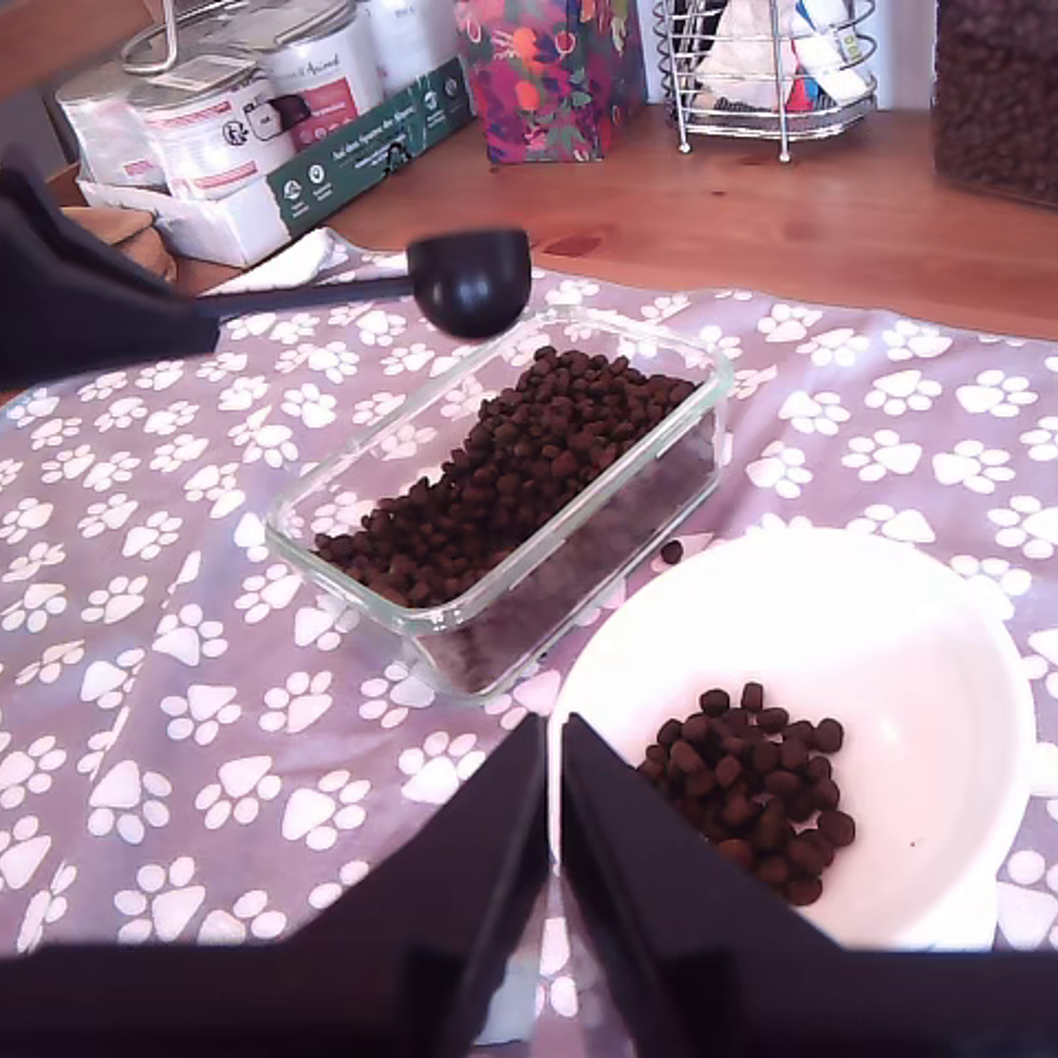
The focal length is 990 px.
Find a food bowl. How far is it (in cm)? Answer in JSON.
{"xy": [854, 627], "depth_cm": 28.8}
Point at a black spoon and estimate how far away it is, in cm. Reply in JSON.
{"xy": [470, 276], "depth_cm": 35.0}
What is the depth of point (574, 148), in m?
0.75
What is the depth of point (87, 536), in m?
0.53
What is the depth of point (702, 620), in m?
0.31
